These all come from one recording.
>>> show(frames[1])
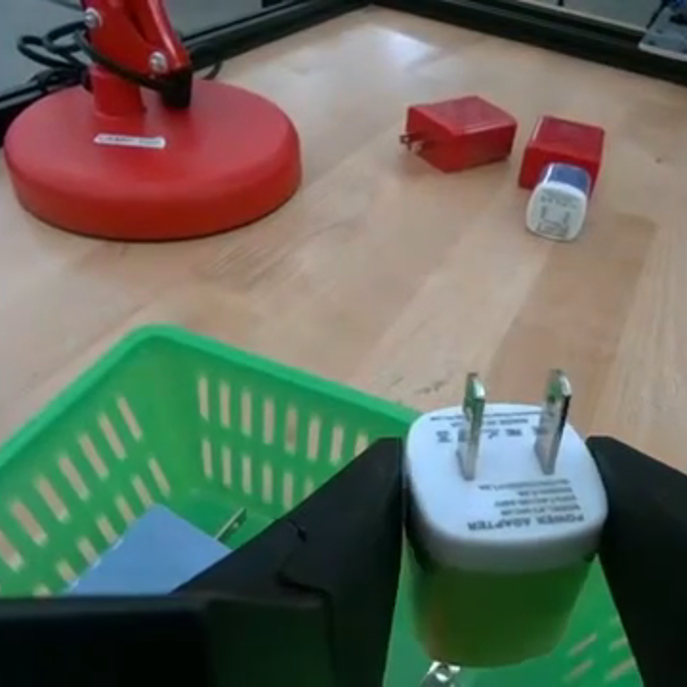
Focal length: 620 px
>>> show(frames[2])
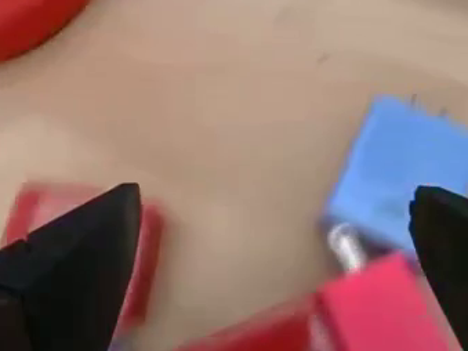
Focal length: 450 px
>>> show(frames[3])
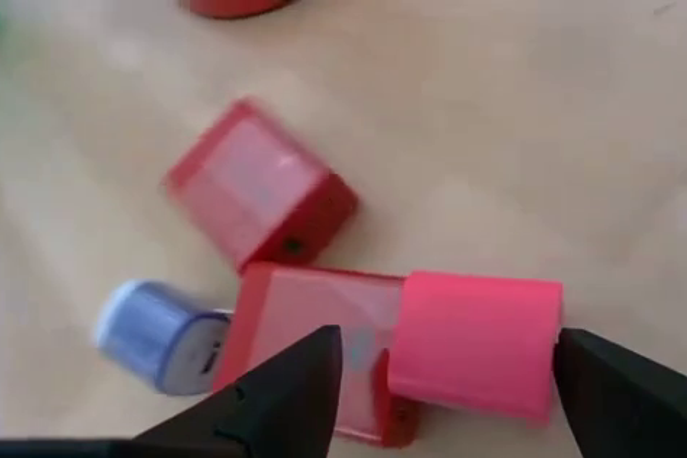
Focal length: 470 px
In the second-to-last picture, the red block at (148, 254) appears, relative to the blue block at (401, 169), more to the left.
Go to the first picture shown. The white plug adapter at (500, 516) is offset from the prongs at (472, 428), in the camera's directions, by 3 mm right, 11 mm down and 7 mm back.
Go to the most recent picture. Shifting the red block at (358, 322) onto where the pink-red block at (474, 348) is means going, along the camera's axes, 27 mm right, 4 mm down and 18 mm back.
